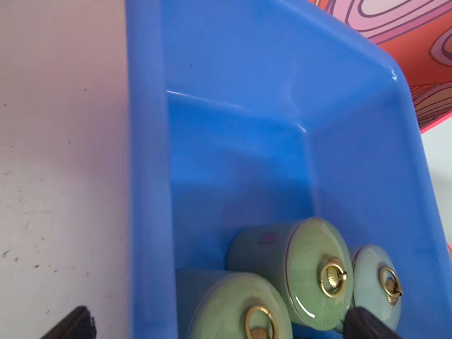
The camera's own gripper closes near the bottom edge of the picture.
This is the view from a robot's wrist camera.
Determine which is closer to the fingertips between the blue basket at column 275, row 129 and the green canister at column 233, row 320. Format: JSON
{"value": "green canister"}
